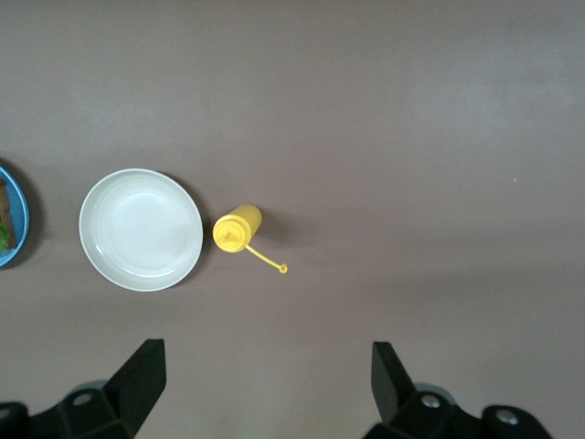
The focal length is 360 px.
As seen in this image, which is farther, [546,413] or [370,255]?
[546,413]

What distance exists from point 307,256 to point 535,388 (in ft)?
1.541

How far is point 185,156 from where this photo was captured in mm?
563

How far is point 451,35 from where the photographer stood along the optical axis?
0.523m

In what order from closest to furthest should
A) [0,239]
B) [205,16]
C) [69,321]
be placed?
[205,16] < [0,239] < [69,321]

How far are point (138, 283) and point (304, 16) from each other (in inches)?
19.42

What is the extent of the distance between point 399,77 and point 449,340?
44.4 centimetres

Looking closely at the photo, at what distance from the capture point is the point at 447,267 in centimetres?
58.5

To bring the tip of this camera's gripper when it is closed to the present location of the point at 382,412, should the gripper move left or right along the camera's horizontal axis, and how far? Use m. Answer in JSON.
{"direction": "right", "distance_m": 0.043}

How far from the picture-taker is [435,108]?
541 millimetres

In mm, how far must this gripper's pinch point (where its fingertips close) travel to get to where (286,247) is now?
420

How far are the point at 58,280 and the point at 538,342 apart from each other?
32.85 inches

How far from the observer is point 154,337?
2.027ft

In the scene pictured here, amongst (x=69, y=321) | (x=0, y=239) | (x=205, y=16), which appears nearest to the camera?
(x=205, y=16)

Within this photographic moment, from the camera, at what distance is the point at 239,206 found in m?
0.558

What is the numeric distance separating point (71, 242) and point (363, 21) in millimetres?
587

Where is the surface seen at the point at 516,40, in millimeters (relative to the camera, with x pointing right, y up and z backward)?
(331, 269, -522)

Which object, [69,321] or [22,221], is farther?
[69,321]

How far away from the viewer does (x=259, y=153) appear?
55.9 centimetres

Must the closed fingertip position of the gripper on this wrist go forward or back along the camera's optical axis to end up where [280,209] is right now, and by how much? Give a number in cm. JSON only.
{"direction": "forward", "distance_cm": 40.9}

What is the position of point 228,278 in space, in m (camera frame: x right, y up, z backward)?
(-0.111, -0.097, -0.596)

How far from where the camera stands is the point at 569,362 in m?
0.610

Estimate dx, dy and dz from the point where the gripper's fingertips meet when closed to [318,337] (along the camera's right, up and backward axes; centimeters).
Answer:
(5.2, -14.1, -44.7)

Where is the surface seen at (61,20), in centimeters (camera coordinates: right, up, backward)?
(-35.3, 30.3, -53.1)

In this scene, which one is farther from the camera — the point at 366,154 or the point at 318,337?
the point at 318,337

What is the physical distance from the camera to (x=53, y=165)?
570 millimetres

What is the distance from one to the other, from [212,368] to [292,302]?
19.0 centimetres
